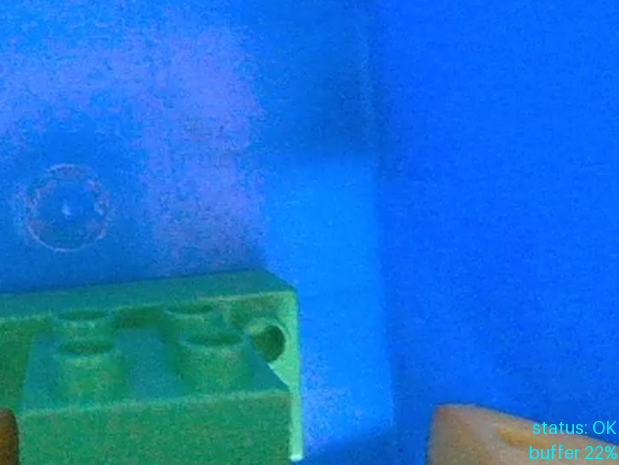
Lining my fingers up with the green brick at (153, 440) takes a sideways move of 0.3 inches left.
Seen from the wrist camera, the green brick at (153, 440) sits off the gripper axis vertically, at 0.6 inches up.
